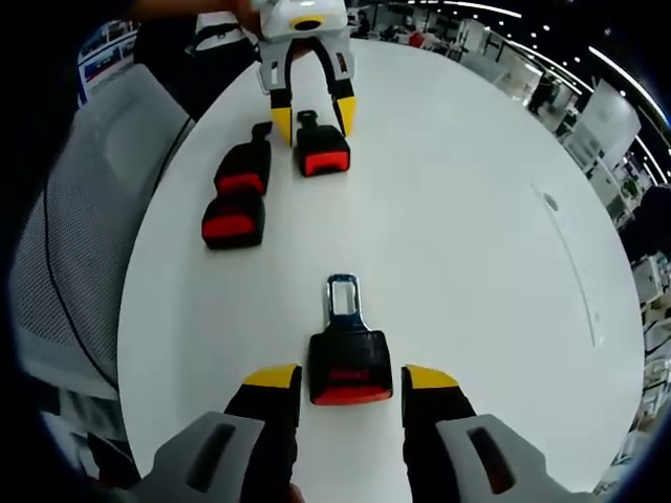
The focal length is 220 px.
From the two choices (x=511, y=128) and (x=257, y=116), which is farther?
(x=511, y=128)

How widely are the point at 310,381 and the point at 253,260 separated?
10.9 cm

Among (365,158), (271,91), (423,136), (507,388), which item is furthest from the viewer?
(423,136)

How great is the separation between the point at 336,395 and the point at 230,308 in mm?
105

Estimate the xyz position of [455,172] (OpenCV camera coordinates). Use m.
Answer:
(0.149, -0.116, 0.251)

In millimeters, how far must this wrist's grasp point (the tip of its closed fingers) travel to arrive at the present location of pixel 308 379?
40

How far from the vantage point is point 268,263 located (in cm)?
17.9

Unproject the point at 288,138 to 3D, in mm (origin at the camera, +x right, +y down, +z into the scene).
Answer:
(-60, -137, 219)

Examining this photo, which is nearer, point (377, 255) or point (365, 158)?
point (377, 255)

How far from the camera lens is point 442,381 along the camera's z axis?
80 mm

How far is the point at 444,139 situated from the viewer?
0.944 feet

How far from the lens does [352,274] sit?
0.179 metres

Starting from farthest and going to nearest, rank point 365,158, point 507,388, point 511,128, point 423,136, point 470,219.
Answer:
point 511,128 → point 423,136 → point 365,158 → point 470,219 → point 507,388

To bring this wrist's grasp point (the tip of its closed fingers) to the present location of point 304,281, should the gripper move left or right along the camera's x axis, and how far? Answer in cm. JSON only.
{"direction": "left", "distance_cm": 3.4}

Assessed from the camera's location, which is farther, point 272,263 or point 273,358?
point 272,263

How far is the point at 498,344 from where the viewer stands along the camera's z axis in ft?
0.518

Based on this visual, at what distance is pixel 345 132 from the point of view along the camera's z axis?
231 millimetres

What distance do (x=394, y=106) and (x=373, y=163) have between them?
0.198 metres

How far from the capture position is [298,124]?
27.5cm

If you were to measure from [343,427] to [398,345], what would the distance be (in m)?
0.075

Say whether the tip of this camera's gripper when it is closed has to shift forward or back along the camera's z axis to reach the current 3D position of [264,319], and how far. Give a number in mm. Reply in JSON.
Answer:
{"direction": "forward", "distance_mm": 33}

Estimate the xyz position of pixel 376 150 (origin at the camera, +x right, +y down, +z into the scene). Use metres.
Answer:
(0.043, -0.138, 0.254)

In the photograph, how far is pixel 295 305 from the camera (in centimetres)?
16.5

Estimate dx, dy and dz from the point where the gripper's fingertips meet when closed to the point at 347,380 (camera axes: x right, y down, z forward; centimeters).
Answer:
(-0.1, 1.1, -0.6)

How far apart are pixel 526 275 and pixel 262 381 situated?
0.273 metres

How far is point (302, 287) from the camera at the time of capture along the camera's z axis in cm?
17.2

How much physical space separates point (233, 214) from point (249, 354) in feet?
0.360
